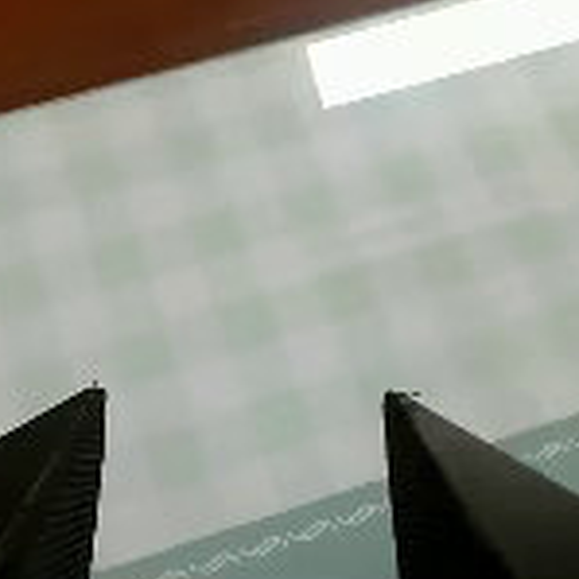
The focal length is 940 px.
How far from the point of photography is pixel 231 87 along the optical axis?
29.49 inches

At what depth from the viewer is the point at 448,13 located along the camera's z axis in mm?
782

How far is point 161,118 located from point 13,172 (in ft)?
0.401

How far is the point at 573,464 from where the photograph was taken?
2.126 feet

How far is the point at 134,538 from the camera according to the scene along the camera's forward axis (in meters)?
0.613

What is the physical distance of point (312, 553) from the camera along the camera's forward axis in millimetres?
615

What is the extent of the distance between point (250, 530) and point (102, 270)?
0.712ft

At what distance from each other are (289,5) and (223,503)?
413mm

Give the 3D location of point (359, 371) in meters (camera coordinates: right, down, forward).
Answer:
(0.049, 0.058, 0.666)

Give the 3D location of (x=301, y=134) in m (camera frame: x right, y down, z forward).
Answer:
(0.009, -0.123, 0.735)

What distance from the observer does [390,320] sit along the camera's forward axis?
0.680 metres

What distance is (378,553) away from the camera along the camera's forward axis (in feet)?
2.025

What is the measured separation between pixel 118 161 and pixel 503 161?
0.300m

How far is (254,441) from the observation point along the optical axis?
0.643 m

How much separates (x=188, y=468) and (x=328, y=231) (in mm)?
205

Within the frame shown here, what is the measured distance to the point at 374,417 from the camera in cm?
65.3

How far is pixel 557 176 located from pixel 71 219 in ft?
1.231

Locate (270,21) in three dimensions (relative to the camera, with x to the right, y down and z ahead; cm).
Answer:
(-1.6, -22.4, 77.5)
